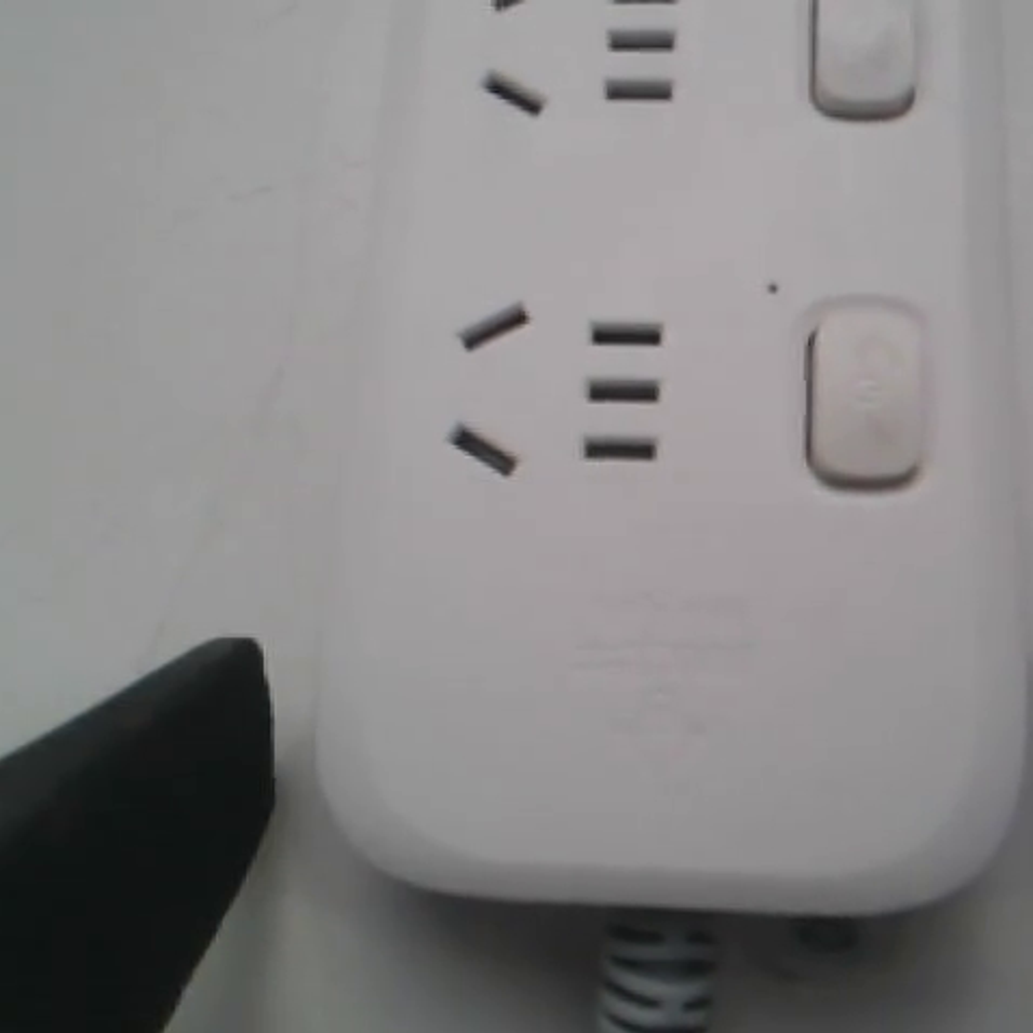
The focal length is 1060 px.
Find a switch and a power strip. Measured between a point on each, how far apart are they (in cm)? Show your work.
Switch: pixel (863, 37), depth: about 12.0 cm
Power strip: pixel (677, 636), depth: about 10.5 cm
Difference across the image: about 6.8 cm
Depth difference = 12.0 - 10.5 = 1.5 cm
Total distance = sqrt(difference across the image^2 + depth difference^2) = sqrt(6.8^2 + 1.5^2) = 7.0 cm
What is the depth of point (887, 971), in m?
0.124
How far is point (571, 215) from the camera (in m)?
0.118
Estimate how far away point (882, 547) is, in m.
0.106
